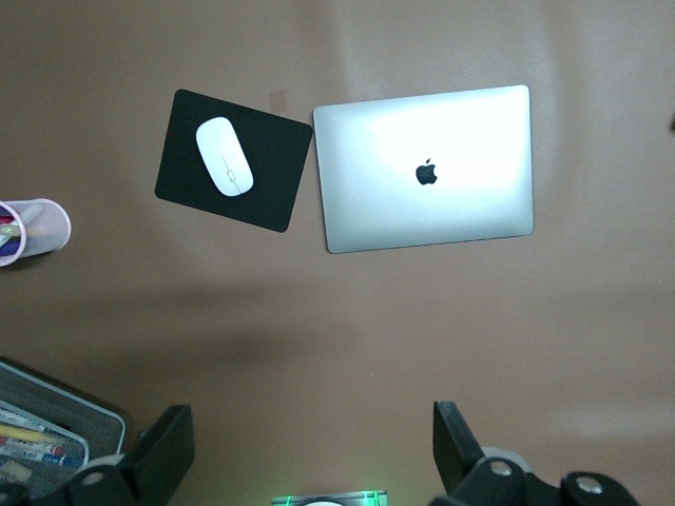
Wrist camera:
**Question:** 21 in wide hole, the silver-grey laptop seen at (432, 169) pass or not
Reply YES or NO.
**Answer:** YES.

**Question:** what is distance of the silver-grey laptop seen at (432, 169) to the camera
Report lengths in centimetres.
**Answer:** The camera is 58.7 cm from the silver-grey laptop seen at (432, 169).

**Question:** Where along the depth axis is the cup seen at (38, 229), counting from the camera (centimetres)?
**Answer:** Maybe 57.5 cm.

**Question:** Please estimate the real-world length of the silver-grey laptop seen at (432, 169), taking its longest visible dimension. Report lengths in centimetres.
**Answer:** I'd say 30.2 cm.

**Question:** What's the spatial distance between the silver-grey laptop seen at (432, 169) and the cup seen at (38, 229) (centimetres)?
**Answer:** Best guess: 56.9 cm.

